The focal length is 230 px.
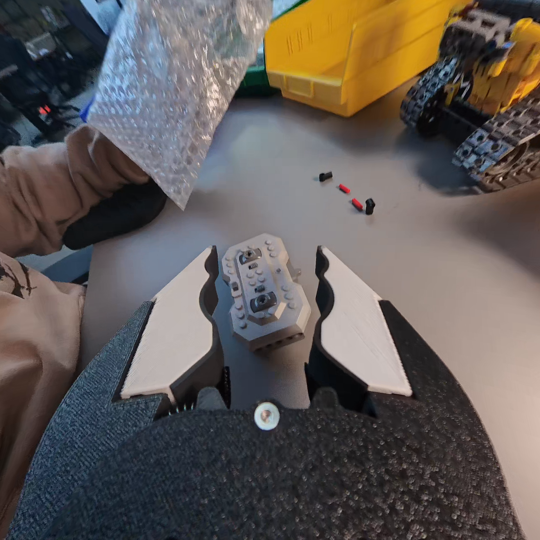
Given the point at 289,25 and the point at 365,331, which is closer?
the point at 365,331

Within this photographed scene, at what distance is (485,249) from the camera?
0.185 meters

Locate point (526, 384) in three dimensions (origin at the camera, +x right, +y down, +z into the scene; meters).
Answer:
(0.153, 0.068, 0.135)

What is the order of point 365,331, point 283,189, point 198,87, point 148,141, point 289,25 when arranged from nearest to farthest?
point 365,331 → point 198,87 → point 148,141 → point 283,189 → point 289,25

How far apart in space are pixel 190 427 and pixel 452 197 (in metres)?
0.280

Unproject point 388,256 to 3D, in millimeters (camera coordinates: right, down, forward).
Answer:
(107, -12, 205)

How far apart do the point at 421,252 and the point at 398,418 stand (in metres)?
0.183

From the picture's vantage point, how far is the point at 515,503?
0.370ft

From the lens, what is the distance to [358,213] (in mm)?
242

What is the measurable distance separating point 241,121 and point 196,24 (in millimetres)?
339

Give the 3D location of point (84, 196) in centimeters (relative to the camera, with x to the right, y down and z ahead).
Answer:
(-27.7, -11.0, 33.8)

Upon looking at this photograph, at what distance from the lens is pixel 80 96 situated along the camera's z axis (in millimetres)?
4419

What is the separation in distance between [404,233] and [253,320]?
163mm

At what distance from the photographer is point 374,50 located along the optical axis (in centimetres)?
29.2

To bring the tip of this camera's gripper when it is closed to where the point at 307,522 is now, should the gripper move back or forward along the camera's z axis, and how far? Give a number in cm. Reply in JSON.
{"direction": "back", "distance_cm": 11.5}

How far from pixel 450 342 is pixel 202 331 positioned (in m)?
0.171

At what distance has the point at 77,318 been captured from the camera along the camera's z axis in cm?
26.2

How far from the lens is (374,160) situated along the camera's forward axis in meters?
0.280

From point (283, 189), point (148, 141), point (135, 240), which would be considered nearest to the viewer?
point (148, 141)

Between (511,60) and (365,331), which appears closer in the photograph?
(365,331)

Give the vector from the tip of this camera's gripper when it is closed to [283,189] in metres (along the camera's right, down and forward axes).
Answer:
(0.018, -0.092, 0.146)

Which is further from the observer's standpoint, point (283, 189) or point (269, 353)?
point (283, 189)

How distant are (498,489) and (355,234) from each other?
0.668 ft

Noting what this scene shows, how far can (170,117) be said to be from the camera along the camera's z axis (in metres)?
0.169

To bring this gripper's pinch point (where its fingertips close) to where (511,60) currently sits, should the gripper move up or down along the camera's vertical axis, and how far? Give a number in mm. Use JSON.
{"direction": "up", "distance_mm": 134}

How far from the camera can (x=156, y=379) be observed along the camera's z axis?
0.063 meters

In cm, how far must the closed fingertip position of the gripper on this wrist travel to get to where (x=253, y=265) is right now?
4.5
